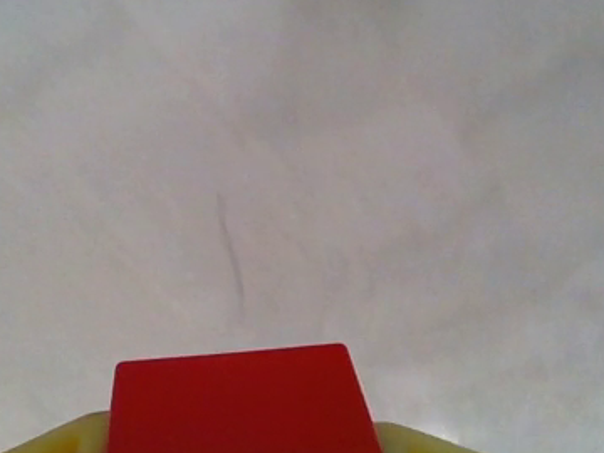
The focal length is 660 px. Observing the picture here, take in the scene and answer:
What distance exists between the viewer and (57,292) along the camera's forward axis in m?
0.222

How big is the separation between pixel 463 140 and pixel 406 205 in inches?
1.12

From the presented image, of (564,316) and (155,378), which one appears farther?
(564,316)

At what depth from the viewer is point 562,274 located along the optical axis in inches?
9.20

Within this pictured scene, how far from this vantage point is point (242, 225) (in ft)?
0.732

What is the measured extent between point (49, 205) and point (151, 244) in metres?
0.037

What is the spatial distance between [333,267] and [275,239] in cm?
2.2

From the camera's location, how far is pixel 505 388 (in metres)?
0.239

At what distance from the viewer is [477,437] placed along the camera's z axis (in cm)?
24.2

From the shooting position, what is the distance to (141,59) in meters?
0.211

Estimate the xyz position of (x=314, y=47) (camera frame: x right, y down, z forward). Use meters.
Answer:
(0.004, -0.058, 0.215)

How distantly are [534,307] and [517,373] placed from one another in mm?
24

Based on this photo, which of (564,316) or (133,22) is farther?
(564,316)

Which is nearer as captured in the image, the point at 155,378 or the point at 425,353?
the point at 155,378

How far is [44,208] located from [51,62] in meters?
0.049

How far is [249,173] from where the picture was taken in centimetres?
22.0

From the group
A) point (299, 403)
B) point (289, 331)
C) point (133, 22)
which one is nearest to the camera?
point (299, 403)

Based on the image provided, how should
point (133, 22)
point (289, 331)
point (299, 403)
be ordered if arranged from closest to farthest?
point (299, 403), point (133, 22), point (289, 331)

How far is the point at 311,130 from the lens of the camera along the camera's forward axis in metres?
0.219

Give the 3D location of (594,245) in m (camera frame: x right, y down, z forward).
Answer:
(0.098, 0.006, 0.233)

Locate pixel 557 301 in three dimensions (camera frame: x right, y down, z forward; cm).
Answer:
(8.7, 2.5, 23.5)

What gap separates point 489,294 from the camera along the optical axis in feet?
0.764

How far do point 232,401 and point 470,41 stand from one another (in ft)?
0.561
